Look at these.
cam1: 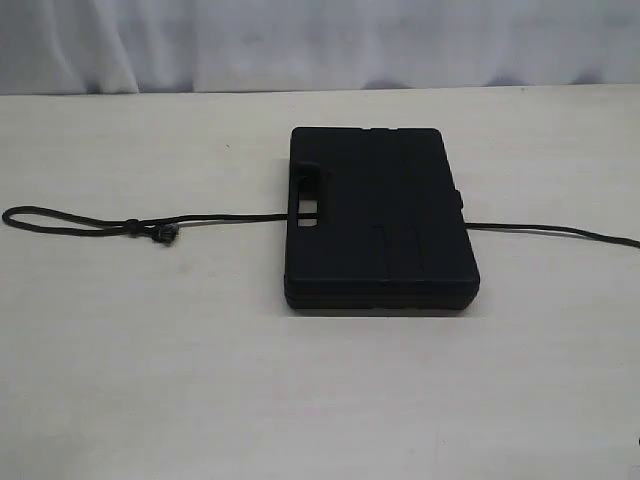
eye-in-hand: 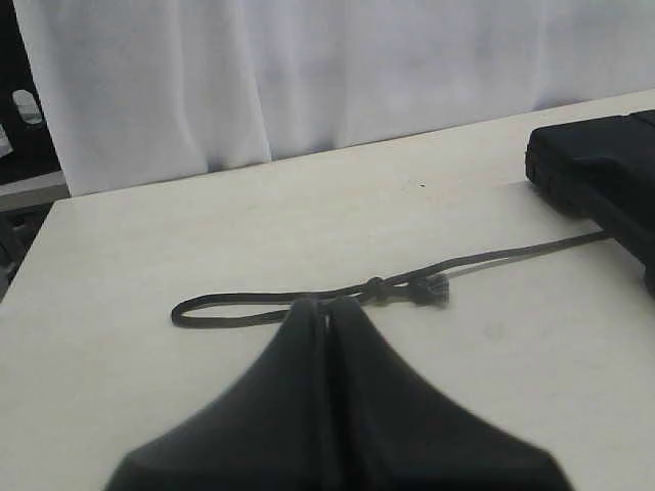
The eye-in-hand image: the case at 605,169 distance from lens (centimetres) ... 43.5
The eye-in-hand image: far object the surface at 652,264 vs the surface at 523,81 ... surface at 523,81
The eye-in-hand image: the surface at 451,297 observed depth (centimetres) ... 40.1
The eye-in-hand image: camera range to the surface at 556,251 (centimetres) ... 43.9
